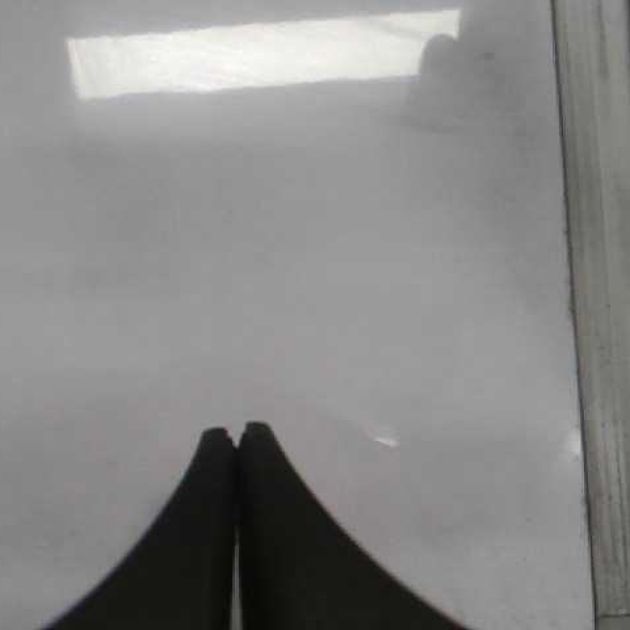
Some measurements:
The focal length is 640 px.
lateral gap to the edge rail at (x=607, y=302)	0.097 m right
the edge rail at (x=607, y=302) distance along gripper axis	0.059 m
